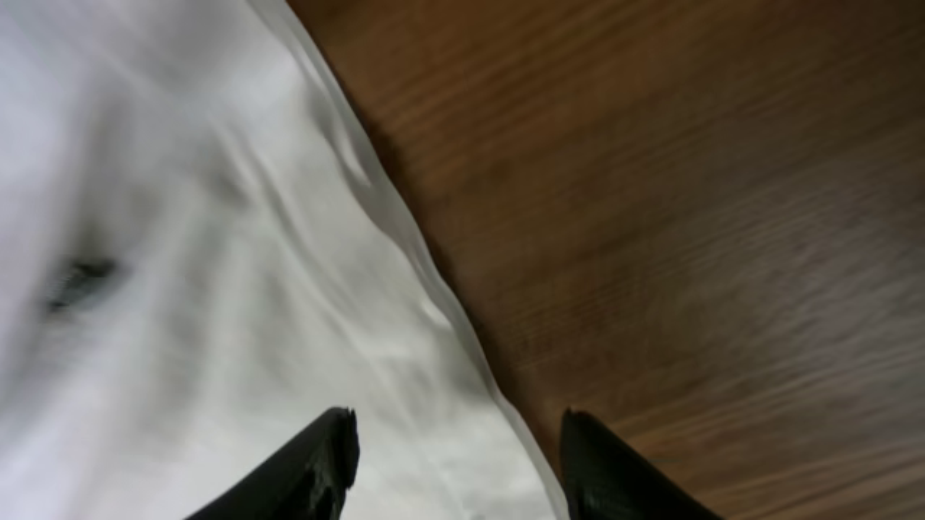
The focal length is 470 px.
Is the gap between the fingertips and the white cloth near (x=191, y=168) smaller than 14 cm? yes
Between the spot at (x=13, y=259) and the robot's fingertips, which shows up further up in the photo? the spot at (x=13, y=259)
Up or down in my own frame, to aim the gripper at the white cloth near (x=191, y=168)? up
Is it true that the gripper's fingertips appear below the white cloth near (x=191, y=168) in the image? yes
